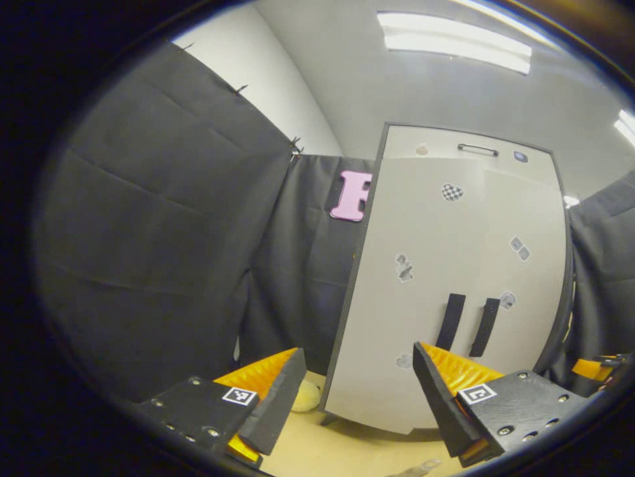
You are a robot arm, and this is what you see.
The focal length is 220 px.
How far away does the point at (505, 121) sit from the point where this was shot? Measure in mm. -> It's about 1077mm away.
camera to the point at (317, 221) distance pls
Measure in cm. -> The depth is 110.4cm.
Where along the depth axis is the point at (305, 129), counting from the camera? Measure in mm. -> 1702mm from the camera.
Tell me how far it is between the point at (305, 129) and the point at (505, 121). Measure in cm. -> Estimated: 193.5cm.
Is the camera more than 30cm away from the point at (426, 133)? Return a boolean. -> true
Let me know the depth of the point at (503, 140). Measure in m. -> The depth is 0.371m.
